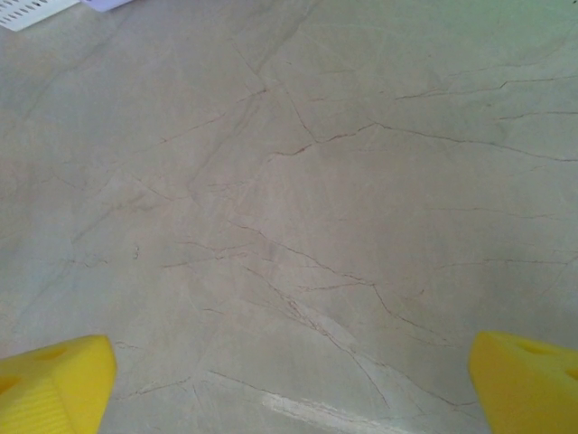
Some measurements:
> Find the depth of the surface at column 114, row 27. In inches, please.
13.6
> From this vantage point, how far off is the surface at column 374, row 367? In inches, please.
6.9
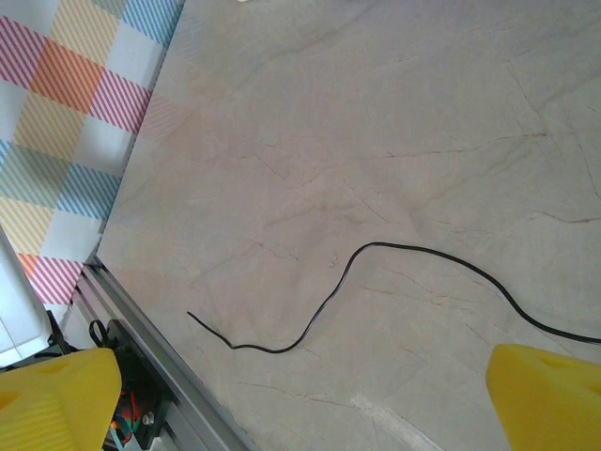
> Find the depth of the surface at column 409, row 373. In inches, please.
8.9
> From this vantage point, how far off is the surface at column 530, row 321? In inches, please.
7.3
